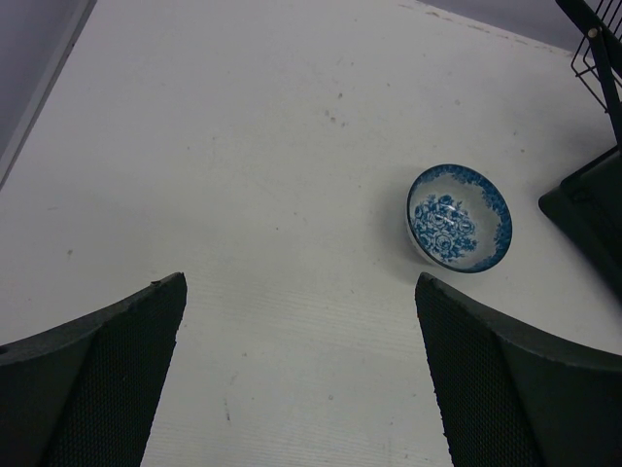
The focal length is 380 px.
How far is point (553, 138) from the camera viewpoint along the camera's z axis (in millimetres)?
516

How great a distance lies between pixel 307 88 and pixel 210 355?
0.323m

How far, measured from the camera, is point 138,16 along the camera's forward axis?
0.445 m

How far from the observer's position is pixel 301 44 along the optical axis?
47.9 centimetres

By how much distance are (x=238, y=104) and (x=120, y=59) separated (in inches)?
5.55

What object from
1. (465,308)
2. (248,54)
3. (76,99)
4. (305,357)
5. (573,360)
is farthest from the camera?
(248,54)

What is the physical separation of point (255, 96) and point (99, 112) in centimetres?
16.8

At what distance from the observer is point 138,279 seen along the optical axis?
0.358 meters

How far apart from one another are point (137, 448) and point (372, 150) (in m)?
0.403

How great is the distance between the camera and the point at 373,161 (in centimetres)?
44.8

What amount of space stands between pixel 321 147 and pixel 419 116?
0.142 meters

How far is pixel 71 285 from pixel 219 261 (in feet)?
0.440

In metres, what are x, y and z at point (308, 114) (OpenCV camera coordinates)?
(-0.010, -0.145, 0.450)

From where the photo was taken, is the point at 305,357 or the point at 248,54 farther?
the point at 248,54

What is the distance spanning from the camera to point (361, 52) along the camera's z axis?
494 mm

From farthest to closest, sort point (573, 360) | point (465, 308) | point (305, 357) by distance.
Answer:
1. point (305, 357)
2. point (465, 308)
3. point (573, 360)

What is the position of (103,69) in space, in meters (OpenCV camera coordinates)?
(-0.237, -0.185, 0.416)

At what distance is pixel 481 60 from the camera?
53.3 centimetres

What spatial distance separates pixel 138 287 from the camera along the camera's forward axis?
1.167 feet

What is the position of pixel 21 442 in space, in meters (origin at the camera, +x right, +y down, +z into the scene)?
(-0.050, 0.035, 0.064)

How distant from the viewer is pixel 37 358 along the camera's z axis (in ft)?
0.218

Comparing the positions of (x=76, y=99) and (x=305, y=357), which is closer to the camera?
(x=305, y=357)

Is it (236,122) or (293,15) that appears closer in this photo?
(236,122)
